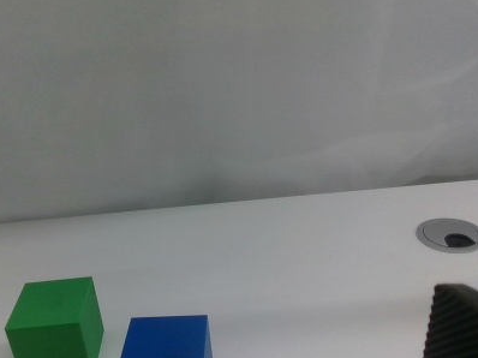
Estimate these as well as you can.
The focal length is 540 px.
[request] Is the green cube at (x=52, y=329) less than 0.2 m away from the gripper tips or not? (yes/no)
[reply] No.
